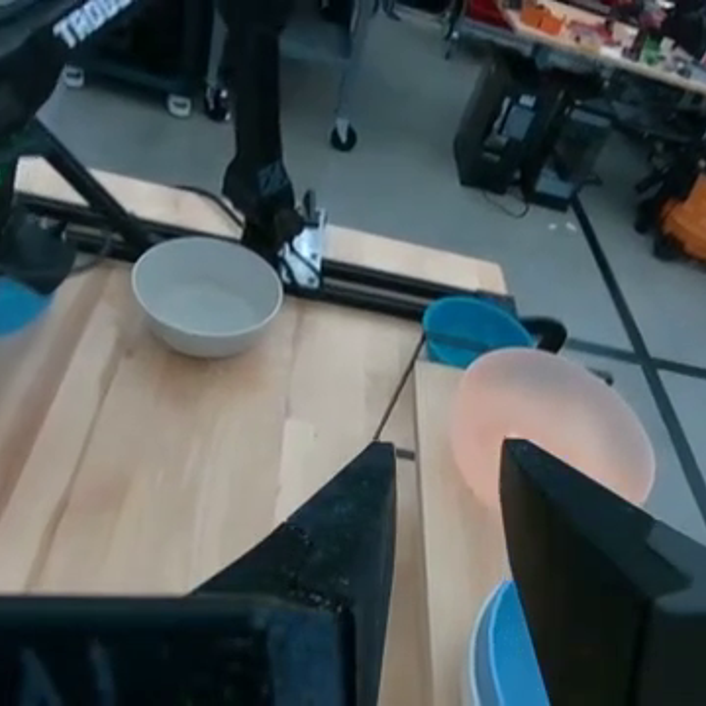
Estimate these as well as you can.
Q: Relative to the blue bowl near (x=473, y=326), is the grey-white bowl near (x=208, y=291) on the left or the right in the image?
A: left
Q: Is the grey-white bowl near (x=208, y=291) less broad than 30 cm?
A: yes
